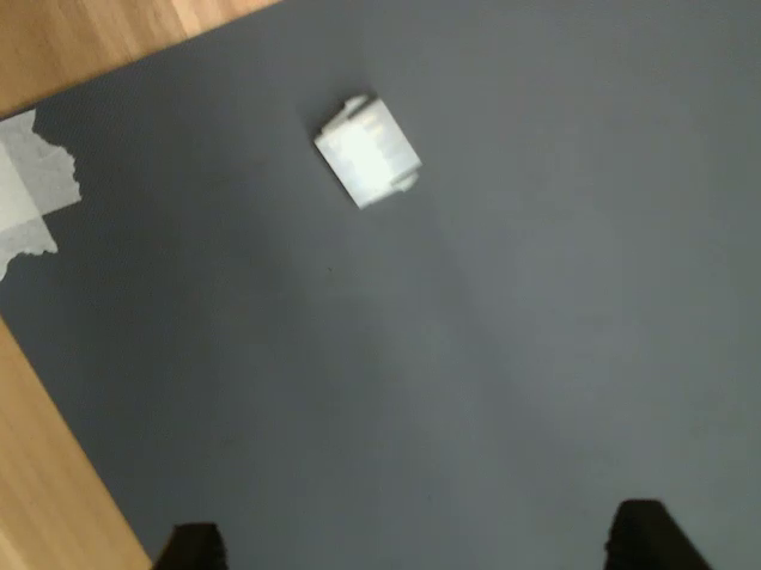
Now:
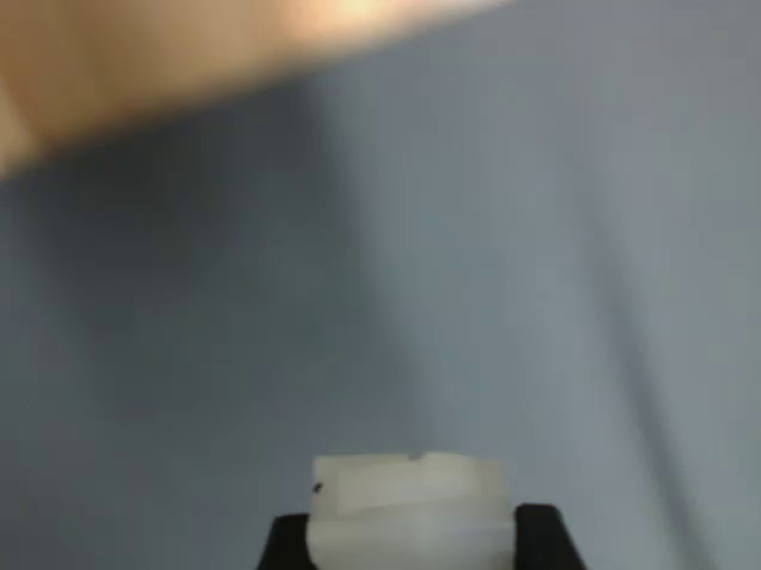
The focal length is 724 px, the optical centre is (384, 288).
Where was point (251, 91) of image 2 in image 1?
out of view
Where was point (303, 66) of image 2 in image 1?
out of view
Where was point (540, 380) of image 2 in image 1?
[558, 213]
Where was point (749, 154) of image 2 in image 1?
[694, 41]
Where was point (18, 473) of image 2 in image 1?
[188, 281]
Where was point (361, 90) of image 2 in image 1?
out of view
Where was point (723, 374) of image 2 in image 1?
[687, 210]
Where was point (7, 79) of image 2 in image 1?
out of view
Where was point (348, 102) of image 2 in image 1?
out of view
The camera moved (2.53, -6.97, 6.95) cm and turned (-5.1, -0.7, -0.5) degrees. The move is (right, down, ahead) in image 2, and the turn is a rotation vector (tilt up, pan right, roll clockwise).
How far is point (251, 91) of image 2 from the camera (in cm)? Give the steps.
In image 1: out of view, so can't triangulate
Depth by eye ≈ 14.0 cm
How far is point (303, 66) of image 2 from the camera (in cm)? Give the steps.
In image 1: out of view, so can't triangulate
Depth by eye ≈ 13.8 cm
